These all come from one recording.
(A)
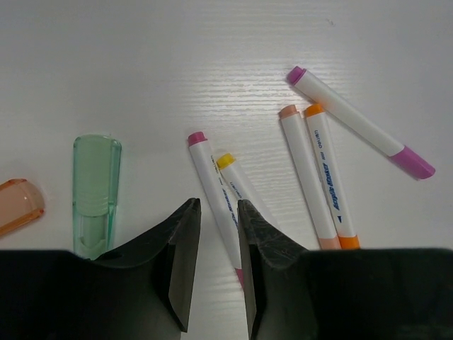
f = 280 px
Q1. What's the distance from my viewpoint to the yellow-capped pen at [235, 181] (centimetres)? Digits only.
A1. 18.2

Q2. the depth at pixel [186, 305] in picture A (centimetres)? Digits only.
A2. 10.5

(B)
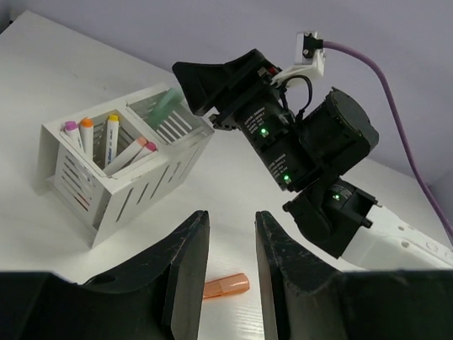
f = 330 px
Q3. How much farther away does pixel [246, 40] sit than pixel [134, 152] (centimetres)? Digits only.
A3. 29.4

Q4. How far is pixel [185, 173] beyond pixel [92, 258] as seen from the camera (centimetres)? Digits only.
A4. 11.0

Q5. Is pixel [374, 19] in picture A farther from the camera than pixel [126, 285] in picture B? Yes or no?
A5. Yes

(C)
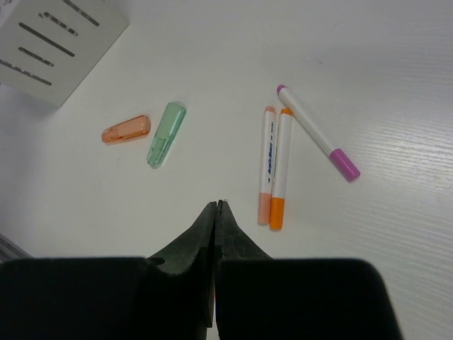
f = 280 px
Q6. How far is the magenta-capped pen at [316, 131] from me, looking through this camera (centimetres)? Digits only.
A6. 26.8

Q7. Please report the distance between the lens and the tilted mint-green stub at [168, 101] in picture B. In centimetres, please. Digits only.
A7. 48.1

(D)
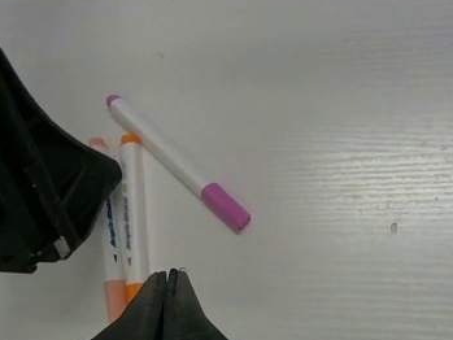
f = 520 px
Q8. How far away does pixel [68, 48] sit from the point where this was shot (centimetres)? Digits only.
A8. 35.8

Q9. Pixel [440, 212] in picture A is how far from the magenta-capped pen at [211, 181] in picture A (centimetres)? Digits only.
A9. 16.9

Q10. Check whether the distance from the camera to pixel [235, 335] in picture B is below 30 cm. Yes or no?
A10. No

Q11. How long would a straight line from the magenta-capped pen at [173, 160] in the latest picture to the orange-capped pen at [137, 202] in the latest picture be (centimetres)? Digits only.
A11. 3.4

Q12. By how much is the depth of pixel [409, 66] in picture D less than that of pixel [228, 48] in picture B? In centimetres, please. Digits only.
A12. 42.4

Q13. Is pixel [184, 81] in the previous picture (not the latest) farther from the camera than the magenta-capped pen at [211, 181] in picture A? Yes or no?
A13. Yes

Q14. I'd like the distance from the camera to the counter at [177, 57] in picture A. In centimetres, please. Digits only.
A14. 18.0

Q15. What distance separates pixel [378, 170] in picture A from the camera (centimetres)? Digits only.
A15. 19.5

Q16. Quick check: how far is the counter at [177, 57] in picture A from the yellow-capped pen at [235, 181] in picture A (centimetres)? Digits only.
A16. 9.0

